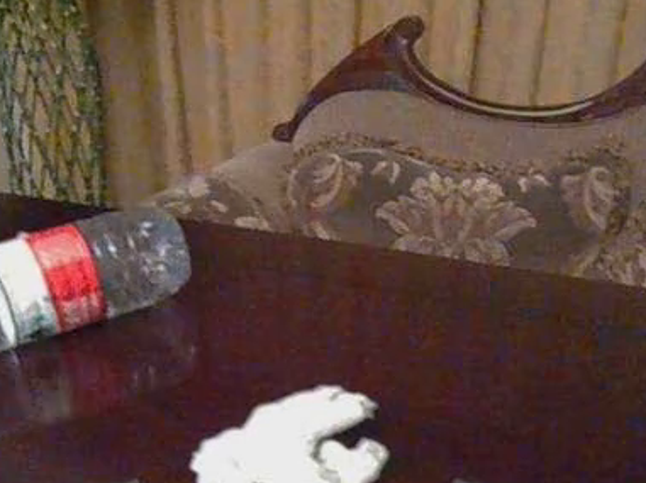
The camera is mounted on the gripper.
Prompt: Need the red label's length. In m, please. Number only.
Response: 0.059

Prompt: Can you estimate how wide the red label actually is? In m, please. Number only.
Response: 0.029

Prompt: distance from camera to the red label? In m, please. Number only.
Response: 0.386

